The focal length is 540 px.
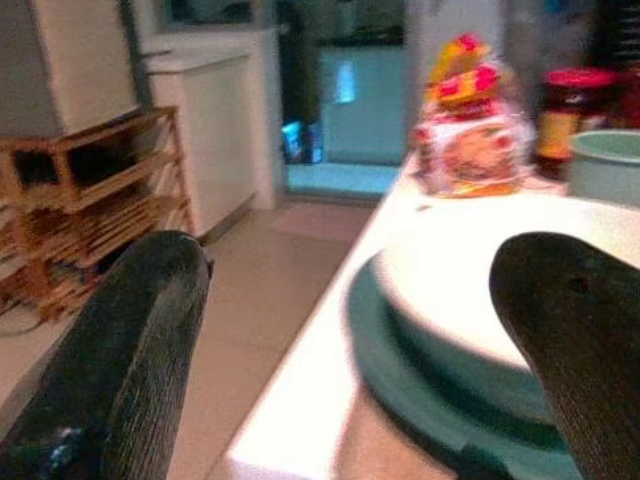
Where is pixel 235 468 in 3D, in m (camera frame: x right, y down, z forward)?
(-0.037, 0.100, 0.240)

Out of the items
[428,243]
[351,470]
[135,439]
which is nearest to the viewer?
[135,439]

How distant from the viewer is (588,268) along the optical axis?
3.12 inches

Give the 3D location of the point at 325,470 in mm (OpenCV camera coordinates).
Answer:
(2, 98, 234)

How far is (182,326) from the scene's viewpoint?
87 mm

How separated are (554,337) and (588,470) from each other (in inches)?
0.75

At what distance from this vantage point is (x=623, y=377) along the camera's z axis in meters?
0.070

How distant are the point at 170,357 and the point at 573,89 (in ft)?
1.727

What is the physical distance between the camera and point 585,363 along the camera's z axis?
0.078m

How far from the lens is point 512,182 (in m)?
0.499

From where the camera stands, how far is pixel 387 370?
252mm

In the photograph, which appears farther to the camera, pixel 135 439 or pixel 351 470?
pixel 351 470

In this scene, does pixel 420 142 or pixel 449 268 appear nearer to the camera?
pixel 449 268

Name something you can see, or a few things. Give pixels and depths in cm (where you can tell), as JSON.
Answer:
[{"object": "green cup", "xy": [631, 167], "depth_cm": 35.9}, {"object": "teal plate", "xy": [415, 362]}]

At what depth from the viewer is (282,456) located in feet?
0.796

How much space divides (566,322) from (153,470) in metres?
0.062

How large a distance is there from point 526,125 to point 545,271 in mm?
450

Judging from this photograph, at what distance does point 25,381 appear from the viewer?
6.2 cm
